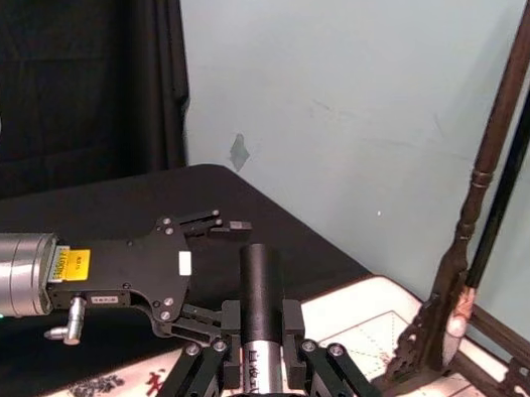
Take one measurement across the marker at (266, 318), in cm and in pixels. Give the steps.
Real span ≈ 1.7 cm
Endpoints: (241, 318), (282, 318)
Span in the image = 282 - 241 = 41 px
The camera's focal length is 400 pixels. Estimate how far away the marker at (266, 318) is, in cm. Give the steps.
Depth = focal length · real span / span in the image = 400 · 1.7 / 41 = 16.6 cm
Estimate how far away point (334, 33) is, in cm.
48.8
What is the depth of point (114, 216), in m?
0.62
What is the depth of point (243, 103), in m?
0.70
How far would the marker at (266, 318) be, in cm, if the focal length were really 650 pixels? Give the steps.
Depth = focal length · real span / span in the image = 650 · 1.7 / 41 = 27.0 cm
